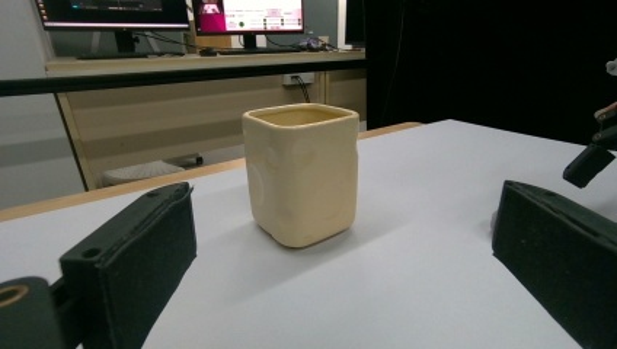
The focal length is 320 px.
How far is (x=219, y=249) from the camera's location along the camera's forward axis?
0.914ft

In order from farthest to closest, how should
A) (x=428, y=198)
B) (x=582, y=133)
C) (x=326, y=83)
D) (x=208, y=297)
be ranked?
(x=326, y=83) > (x=582, y=133) > (x=428, y=198) > (x=208, y=297)

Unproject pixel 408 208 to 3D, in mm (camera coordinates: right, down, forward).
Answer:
(106, 37, 339)

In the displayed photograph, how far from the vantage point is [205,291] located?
0.230 metres

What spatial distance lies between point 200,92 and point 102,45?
0.827 metres

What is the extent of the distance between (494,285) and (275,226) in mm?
172

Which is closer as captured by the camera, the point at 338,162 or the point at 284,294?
the point at 284,294

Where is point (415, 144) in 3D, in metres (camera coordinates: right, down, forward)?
(0.185, -0.052, 0.550)

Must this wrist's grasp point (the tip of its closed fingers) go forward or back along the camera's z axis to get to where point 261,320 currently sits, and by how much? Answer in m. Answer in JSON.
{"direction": "forward", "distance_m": 0.091}

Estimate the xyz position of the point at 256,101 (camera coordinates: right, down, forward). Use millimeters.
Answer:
(-258, -363, 1558)

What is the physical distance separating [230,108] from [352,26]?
4.854ft

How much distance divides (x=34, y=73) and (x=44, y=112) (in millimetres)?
135

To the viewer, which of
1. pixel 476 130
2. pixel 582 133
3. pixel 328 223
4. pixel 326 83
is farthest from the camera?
pixel 326 83

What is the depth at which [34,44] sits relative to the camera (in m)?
1.017

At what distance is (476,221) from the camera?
0.310m

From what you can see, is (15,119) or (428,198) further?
(15,119)

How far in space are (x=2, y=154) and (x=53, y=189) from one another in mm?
186

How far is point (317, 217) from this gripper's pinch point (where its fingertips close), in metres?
0.154

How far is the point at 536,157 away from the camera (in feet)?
1.547

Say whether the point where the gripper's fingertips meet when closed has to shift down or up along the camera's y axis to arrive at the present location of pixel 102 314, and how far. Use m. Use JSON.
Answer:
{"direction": "down", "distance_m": 0.018}

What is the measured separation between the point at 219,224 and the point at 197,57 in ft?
4.189

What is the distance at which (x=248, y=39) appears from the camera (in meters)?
1.822

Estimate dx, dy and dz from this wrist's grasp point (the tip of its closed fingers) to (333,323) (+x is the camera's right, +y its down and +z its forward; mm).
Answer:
(6, 88, 87)

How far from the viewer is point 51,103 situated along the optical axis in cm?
110.6

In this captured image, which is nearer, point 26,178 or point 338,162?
point 338,162

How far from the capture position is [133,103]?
1267 millimetres

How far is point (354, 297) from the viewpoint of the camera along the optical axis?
221 millimetres
